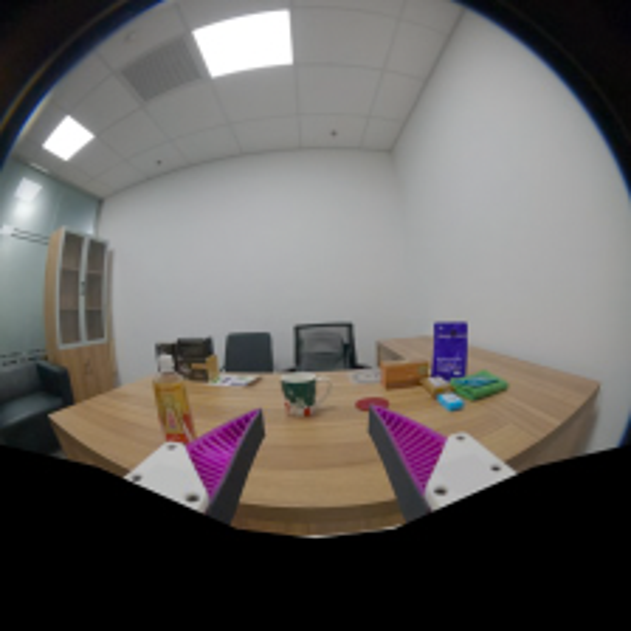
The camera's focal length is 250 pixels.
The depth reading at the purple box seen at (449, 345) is 716mm.
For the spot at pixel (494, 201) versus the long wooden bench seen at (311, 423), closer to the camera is the long wooden bench seen at (311, 423).
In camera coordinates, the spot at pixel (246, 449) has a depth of 102mm.
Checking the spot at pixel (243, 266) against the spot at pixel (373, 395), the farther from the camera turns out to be the spot at pixel (243, 266).
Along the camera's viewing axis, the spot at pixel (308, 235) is 2054mm out.
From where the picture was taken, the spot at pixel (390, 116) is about 1486mm away.
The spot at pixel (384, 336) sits 2114mm from the camera.
